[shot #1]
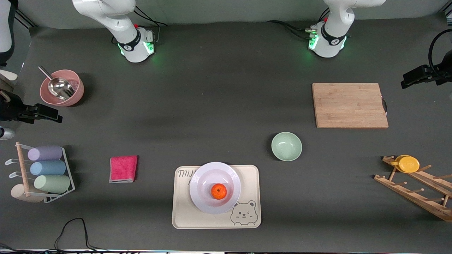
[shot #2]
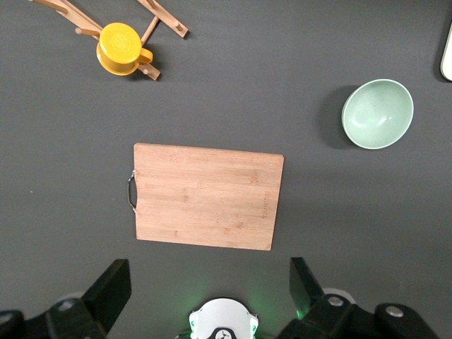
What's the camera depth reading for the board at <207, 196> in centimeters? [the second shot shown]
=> 63.3 centimetres
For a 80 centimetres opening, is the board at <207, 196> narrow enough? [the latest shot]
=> yep
